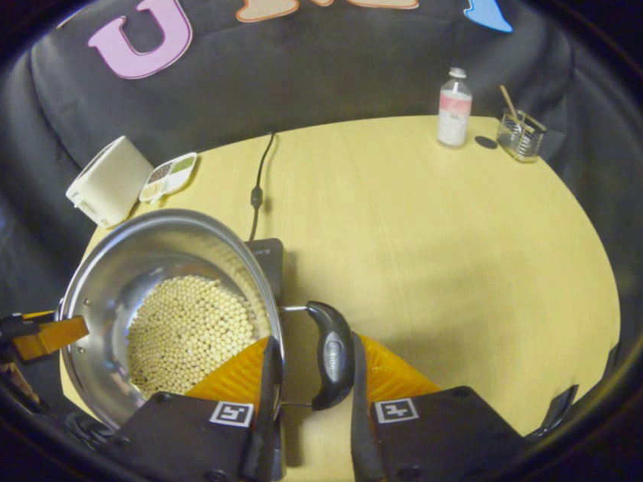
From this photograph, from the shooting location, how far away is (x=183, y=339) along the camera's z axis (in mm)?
202

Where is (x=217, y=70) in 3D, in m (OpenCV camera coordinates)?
(-0.214, -0.416, 0.362)

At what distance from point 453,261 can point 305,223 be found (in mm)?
221

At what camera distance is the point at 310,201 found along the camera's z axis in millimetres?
388

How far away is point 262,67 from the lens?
14.85 inches

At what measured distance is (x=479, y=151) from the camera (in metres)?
0.408

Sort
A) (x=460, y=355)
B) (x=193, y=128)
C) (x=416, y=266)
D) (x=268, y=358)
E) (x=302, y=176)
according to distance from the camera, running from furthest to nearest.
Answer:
(x=193, y=128), (x=302, y=176), (x=416, y=266), (x=460, y=355), (x=268, y=358)

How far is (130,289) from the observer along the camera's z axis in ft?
0.748

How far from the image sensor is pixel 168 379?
0.175 m

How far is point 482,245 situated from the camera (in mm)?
293

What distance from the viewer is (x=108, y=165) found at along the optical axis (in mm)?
346

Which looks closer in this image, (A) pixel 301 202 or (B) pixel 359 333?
(B) pixel 359 333

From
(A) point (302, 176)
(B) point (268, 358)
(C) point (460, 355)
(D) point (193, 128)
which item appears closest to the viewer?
(B) point (268, 358)

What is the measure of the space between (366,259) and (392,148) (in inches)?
11.10

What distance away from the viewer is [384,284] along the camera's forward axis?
0.288 m

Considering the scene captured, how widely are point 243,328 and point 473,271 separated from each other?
0.284 meters

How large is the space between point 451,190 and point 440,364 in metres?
0.300

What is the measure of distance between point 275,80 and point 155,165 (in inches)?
17.33

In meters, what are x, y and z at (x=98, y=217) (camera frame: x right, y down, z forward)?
(-0.482, -0.058, 0.360)

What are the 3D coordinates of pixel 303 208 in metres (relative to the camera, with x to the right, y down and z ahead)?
(-0.028, -0.059, 0.381)

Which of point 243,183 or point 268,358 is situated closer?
point 268,358

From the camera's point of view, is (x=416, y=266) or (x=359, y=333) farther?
(x=416, y=266)

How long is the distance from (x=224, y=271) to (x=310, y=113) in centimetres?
47.8
